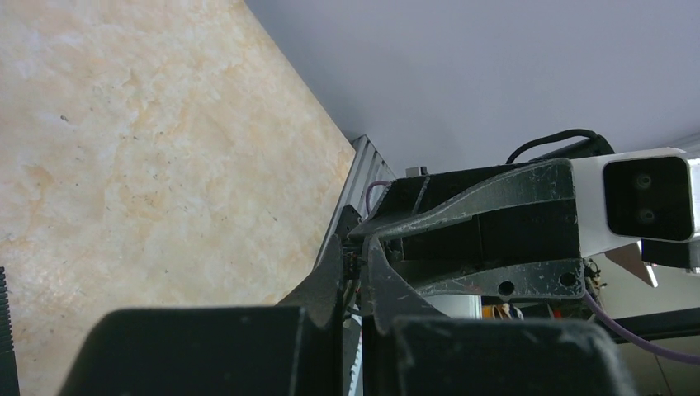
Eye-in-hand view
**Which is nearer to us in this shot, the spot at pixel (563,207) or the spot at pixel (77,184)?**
the spot at pixel (563,207)

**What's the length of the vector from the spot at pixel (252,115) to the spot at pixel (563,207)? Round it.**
41 cm

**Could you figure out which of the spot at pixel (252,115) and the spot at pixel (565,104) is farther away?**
the spot at pixel (565,104)

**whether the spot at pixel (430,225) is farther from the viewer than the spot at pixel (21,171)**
no

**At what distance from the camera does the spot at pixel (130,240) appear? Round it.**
31 cm

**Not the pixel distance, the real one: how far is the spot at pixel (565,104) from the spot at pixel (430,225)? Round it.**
62 cm

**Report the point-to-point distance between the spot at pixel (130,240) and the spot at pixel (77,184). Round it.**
6 cm

